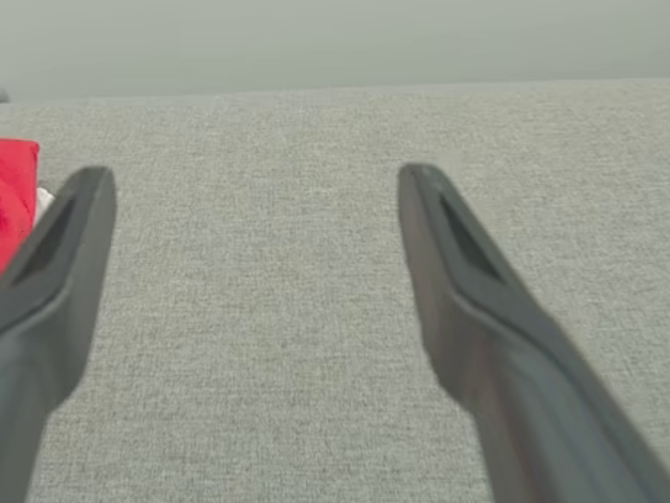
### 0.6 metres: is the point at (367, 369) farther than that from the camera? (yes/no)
no

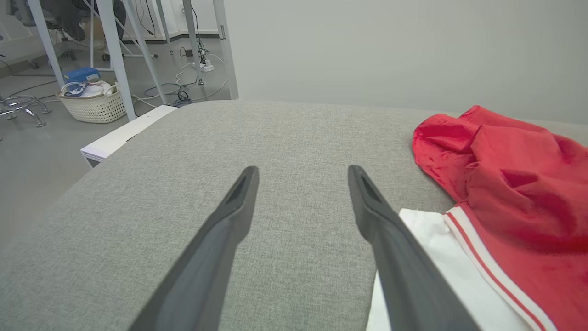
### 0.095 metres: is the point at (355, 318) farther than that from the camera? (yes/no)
yes

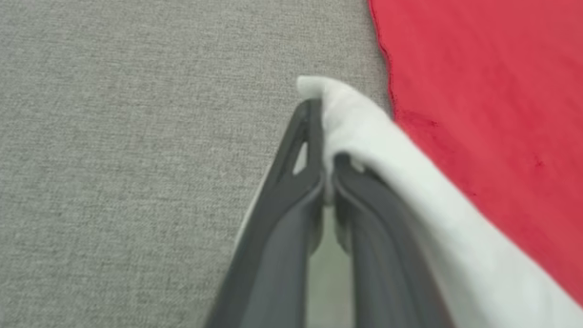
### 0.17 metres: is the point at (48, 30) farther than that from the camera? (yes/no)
yes

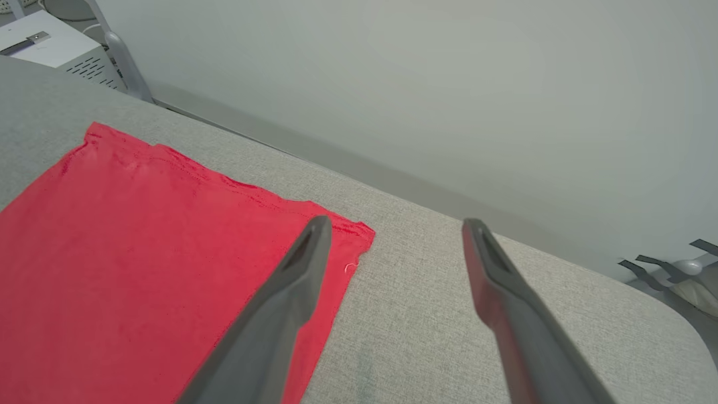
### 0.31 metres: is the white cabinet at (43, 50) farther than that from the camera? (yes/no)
yes

